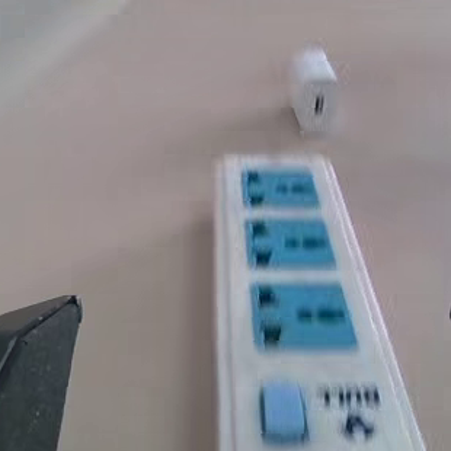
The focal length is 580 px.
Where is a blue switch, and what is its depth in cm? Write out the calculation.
Pixel: (284, 419)
Edge pixels: (261, 413), (304, 413)
Apparent span = 304 - 261 = 43 px
Real span ≈ 1.2 cm
Depth = focal length * real span / apparent span = 580 * 1.2 / 43 = 16.2 cm
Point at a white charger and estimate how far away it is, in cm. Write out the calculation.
Pixel: (313, 77)
Edge pixels: (291, 91), (336, 91)
Apparent span = 336 - 291 = 45 px
Real span ≈ 2.8 cm
Depth = focal length * real span / apparent span = 580 * 2.8 / 45 = 36.1 cm
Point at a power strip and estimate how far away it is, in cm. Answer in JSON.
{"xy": [319, 437], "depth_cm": 15.4}
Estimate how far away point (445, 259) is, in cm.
27.4
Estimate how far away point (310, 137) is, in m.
0.362
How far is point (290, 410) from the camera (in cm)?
15.6
